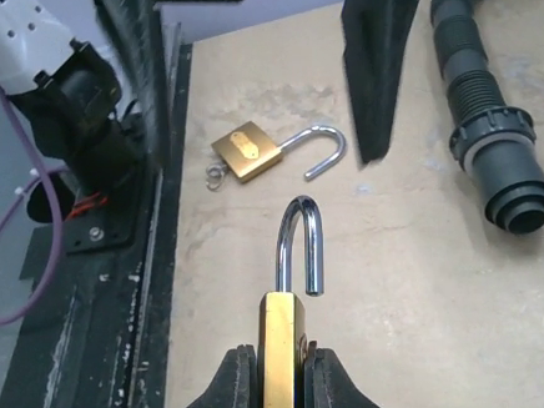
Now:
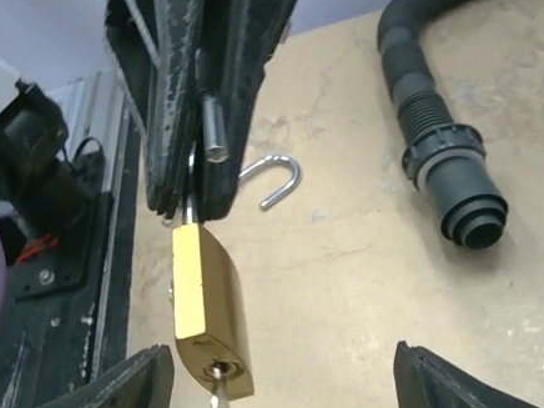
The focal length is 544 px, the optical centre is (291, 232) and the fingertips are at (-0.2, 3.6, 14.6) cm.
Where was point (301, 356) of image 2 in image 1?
[339, 326]
